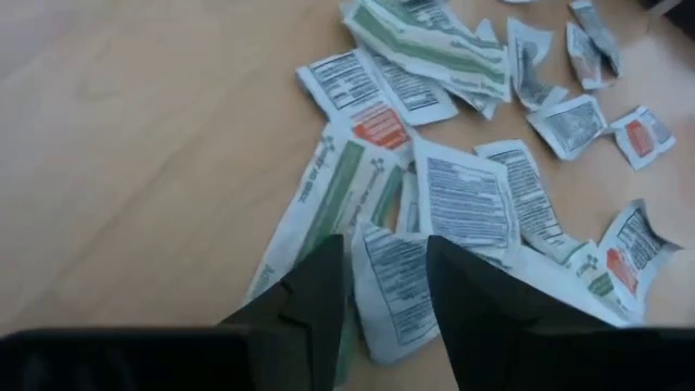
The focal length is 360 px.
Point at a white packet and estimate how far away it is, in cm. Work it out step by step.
Pixel: (568, 123)
Opposite edges: (557, 105), (589, 143)
Span in the image = √((589 - 557)² + (143 - 105)²) = 50 px
Physical span ≈ 2.7 cm
Distance from the camera = focal length · physical span / span in the image = 360 · 2.7 / 50 = 19.4 cm
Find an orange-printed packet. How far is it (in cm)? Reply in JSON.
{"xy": [339, 80], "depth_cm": 13.9}
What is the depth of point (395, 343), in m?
0.11
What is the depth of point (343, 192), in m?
0.12
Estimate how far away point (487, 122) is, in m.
0.17
